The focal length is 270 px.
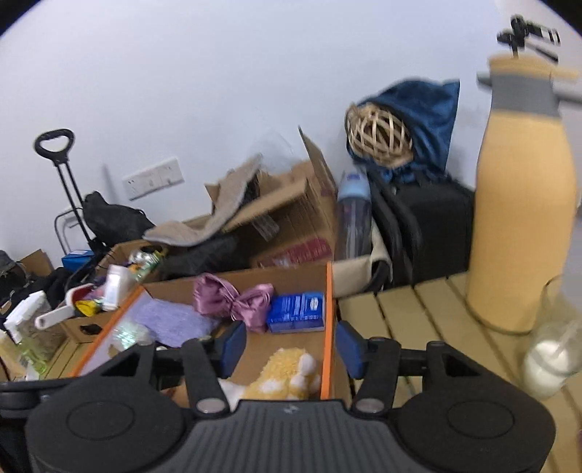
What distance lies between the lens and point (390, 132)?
0.62 m

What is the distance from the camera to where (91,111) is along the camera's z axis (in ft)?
2.30

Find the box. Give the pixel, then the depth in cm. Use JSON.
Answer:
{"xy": [328, 309], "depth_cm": 27.3}

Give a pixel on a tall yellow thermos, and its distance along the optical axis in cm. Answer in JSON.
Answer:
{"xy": [519, 218], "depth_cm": 19.1}

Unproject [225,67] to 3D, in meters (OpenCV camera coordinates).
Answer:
(-0.211, -0.620, 0.678)

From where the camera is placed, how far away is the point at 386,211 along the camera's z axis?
42.1cm

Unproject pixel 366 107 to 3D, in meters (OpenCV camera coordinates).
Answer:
(0.206, -0.434, 0.645)

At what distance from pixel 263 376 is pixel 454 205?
0.52 meters

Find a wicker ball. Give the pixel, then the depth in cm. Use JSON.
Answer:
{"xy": [378, 132], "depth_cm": 65.3}

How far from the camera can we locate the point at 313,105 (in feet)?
2.44

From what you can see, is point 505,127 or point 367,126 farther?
point 367,126

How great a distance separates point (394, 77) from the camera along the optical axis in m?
0.68

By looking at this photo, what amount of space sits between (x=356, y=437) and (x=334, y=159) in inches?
34.52

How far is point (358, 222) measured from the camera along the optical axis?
48.5cm

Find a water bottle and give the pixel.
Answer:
(352, 215)

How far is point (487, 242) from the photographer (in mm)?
244

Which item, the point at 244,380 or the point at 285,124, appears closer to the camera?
the point at 244,380

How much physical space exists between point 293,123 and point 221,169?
0.923 feet

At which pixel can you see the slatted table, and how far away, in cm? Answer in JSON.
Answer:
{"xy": [418, 320], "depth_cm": 31.5}

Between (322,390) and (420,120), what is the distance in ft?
2.20

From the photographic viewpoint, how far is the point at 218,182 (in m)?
0.66

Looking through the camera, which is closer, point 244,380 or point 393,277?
point 244,380
